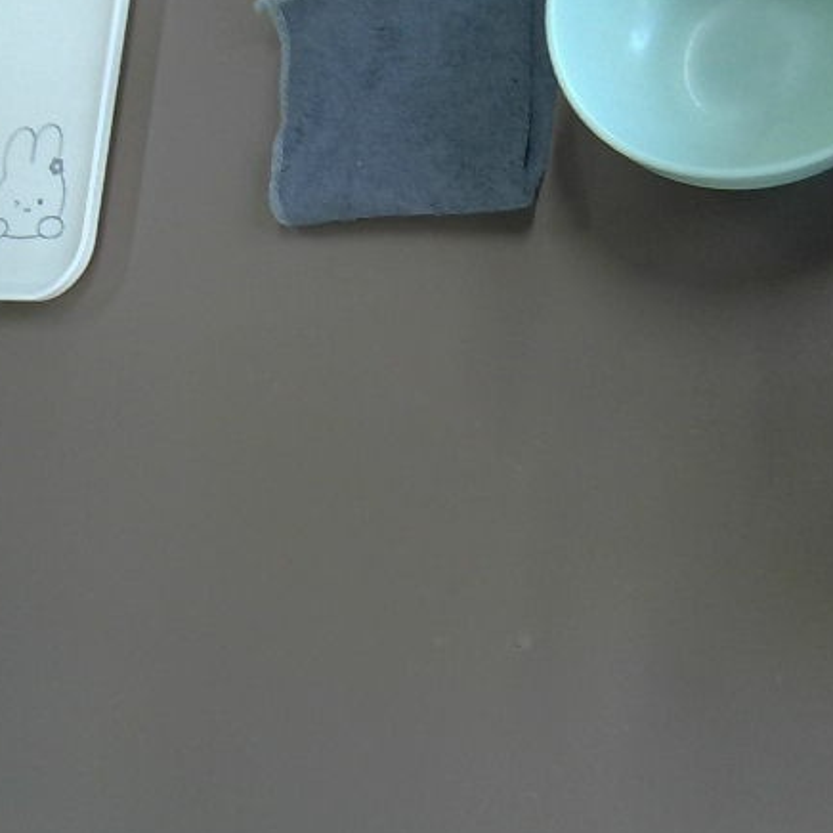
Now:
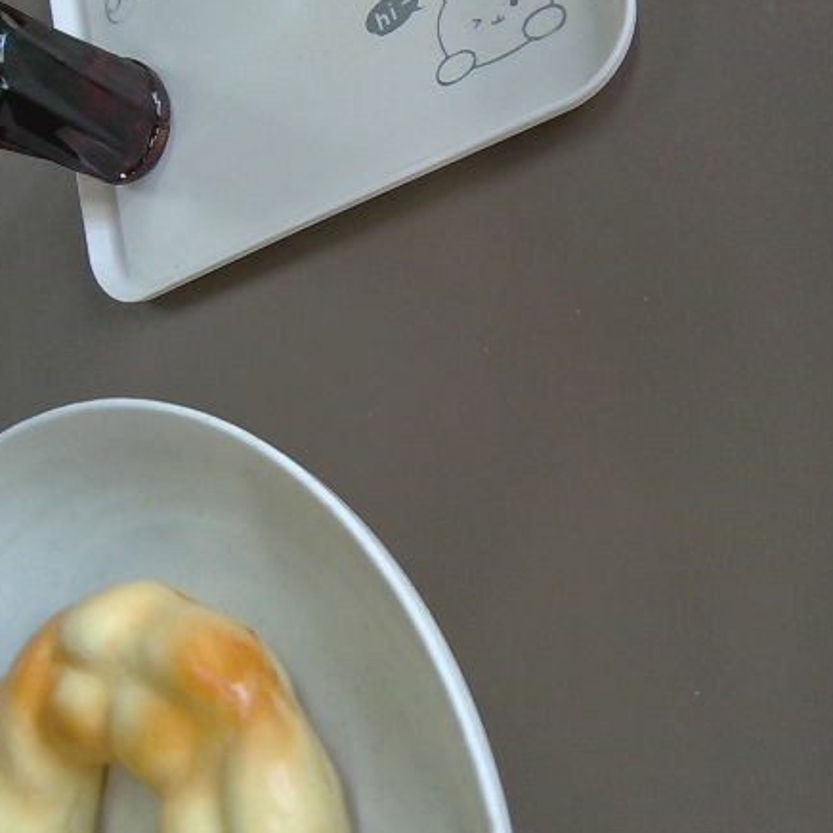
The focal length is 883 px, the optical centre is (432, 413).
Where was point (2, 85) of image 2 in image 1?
out of view
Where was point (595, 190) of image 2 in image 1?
[36, 363]
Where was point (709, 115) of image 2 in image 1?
[108, 347]
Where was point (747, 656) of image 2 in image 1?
[4, 719]
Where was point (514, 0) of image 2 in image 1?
[40, 201]
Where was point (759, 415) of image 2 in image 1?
[63, 563]
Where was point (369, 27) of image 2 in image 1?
out of view
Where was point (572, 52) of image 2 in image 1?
[55, 259]
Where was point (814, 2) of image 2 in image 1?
[182, 303]
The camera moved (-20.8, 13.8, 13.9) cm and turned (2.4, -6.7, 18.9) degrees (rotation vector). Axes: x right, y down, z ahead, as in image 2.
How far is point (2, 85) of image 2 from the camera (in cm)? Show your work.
Match in image 1: out of view, so can't triangulate
Depth ~ 37.9 cm
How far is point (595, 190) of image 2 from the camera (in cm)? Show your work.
Match in image 1: (36, 363)
Lens distortion: small
Without the rotation = (36, 363) rotated by (-2.4, 6.7, -18.9) degrees = (163, 510)
Disparity in x = 163 - 595 = -432 px
Pixels from centre = 163 - 432 = -269 px
Depth = (focal length * move right - pixels from centre * move ahead) / disparity = (883 * (-20.8) - (-269) * 13.9) / (-432) = (-18366.4 - (-3739.1)) / (-432) = -14627.3 / (-432) = 33.9 cm
